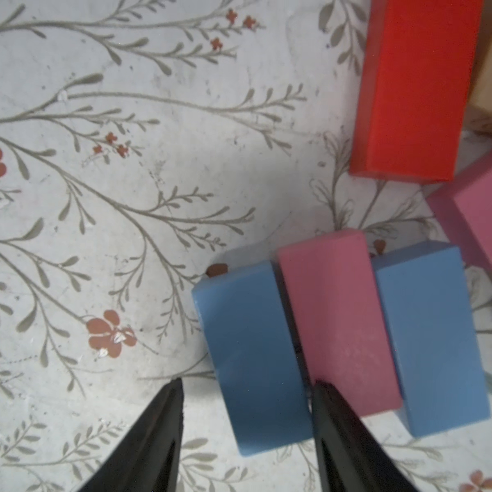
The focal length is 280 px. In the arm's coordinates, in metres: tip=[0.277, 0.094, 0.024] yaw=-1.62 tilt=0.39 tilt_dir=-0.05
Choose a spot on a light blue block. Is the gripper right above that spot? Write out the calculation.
Light blue block: at (248, 354)
Going straight down, the gripper lands at: (252, 394)
Error right in the image ~ -0.002 m
Error up in the image ~ 0.014 m
Image right, in the arm's axes = (cos(yaw), sin(yaw)) = (cos(-1.62), sin(-1.62)) = (-0.049, -0.999)
Image up, in the arm's axes = (-sin(yaw), cos(yaw)) = (0.999, -0.049)
Move = error right * image right + error up * image up = -0.002 * (-0.049, -0.999) + 0.014 * (0.999, -0.049) = (0.014, 0.001) m
Target = tip + move = (0.277, 0.094) + (0.014, 0.001) = (0.291, 0.095) m
Length of the move = sqrt(0.014**2 + 0.001**2) = 0.014 m
Lined up (within 0.02 m)? 0.014 < 0.02, so yes
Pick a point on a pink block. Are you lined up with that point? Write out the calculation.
Pink block: at (333, 320)
Going straight down, the gripper lands at: (252, 394)
Error right in the image ~ 0.027 m
Error up in the image ~ 0.026 m
Image right, in the arm's axes = (cos(yaw), sin(yaw)) = (cos(-1.62), sin(-1.62)) = (-0.049, -0.999)
Image up, in the arm's axes = (-sin(yaw), cos(yaw)) = (0.999, -0.049)
Move = error right * image right + error up * image up = 0.027 * (-0.049, -0.999) + 0.026 * (0.999, -0.049) = (0.025, -0.028) m
Target = tip + move = (0.277, 0.094) + (0.025, -0.028) = (0.302, 0.066) m
Length of the move = sqrt(0.025**2 + (-0.028)**2) = 0.038 m
Lined up (within 0.02 m)? 0.038 >= 0.02, so no
